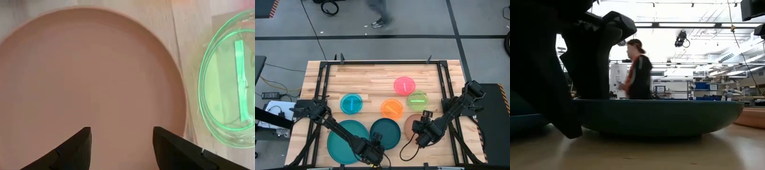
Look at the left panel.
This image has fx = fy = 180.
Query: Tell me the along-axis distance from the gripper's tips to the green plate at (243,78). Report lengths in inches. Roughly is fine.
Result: 5 in
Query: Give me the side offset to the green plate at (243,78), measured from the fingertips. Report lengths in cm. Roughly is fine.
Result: 15 cm right
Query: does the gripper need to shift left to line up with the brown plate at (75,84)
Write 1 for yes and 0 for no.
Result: 1
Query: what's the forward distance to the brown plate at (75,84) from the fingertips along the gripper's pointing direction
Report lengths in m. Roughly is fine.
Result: 0.06 m
